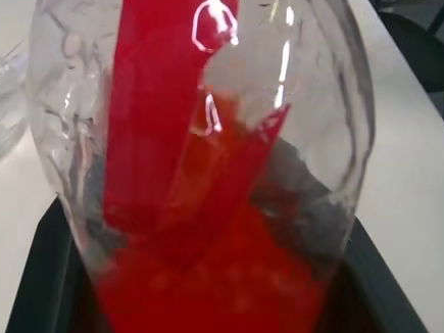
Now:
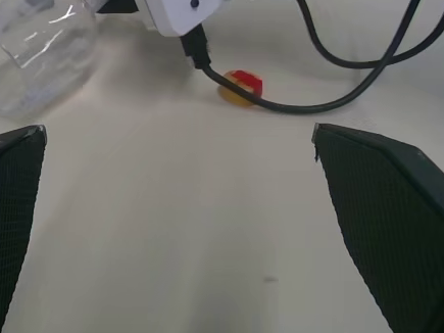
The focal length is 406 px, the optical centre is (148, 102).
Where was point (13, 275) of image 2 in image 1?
on the gripper
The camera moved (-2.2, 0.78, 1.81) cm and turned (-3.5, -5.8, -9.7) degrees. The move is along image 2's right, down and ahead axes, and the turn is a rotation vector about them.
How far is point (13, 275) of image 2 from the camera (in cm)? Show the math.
In image 1: it moves with the camera, so can't triangulate
Depth ≈ 7.8 cm
